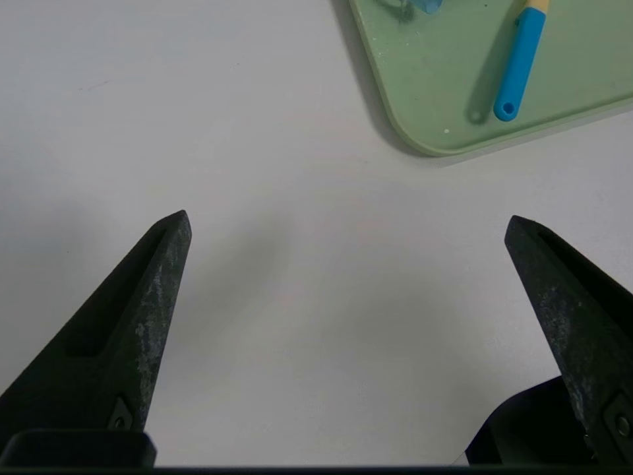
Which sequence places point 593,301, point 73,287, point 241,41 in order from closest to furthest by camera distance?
point 593,301, point 73,287, point 241,41

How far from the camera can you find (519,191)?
0.843 ft

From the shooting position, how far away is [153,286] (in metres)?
0.094

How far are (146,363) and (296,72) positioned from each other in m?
0.198

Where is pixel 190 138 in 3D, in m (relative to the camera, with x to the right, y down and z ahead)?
(-0.068, -0.054, 0.231)

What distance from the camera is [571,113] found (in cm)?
26.4

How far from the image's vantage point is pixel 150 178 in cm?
22.6

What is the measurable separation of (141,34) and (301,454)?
244mm

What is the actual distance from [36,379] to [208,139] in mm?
181

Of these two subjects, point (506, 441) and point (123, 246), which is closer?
point (123, 246)

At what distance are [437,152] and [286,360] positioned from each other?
0.469 feet

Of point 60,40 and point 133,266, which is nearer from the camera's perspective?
point 133,266

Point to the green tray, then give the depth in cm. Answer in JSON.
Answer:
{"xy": [618, 60], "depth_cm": 27.2}

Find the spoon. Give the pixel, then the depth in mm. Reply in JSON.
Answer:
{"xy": [518, 63], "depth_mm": 242}

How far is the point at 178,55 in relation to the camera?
234 millimetres

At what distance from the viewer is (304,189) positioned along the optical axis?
9.36 inches

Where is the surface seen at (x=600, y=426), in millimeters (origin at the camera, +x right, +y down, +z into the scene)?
(56, 37, 83)

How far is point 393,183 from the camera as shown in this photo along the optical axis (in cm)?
24.6

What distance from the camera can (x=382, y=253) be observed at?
0.790ft
